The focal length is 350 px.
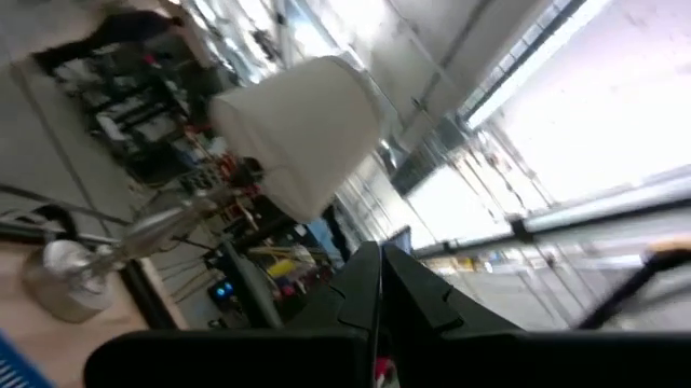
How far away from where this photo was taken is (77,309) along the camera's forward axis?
1.755ft

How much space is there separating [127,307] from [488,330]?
33.42 inches

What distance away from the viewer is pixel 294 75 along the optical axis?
597mm

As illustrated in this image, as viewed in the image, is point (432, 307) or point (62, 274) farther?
point (62, 274)

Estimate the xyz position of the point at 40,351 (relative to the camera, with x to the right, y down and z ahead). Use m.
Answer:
(-0.408, 0.205, 0.458)

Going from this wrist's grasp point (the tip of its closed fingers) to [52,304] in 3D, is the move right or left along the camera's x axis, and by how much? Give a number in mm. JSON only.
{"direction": "left", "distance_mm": 450}

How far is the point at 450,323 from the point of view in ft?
0.197

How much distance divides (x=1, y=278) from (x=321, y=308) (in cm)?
62.8

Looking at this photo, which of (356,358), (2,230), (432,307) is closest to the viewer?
(356,358)

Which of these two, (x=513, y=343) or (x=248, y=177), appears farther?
(x=248, y=177)

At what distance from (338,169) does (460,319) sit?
1.847ft

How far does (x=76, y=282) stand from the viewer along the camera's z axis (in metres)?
0.544

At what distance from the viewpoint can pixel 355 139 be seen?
24.50 inches

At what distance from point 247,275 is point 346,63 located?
0.985 m

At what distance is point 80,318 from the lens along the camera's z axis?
0.546 meters

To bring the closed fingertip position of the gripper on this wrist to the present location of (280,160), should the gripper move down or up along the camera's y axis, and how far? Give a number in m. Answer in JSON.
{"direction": "up", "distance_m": 0.077}

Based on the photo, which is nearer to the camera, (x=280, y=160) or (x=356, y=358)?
(x=356, y=358)

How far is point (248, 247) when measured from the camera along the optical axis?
57.39 inches

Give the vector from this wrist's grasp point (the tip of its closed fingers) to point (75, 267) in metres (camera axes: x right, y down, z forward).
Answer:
(-0.447, 0.094, 0.442)

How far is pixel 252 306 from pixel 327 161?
88.4 centimetres

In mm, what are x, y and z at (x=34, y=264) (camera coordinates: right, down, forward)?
(-474, 102, 521)

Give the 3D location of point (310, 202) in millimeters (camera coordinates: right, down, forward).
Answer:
(-66, 9, 606)

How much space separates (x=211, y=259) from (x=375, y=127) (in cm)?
103.6

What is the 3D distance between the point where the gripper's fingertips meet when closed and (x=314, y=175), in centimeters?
47.9

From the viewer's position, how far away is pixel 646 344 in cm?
3.5

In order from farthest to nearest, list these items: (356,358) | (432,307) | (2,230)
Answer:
(2,230)
(432,307)
(356,358)

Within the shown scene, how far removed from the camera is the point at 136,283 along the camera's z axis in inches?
31.23
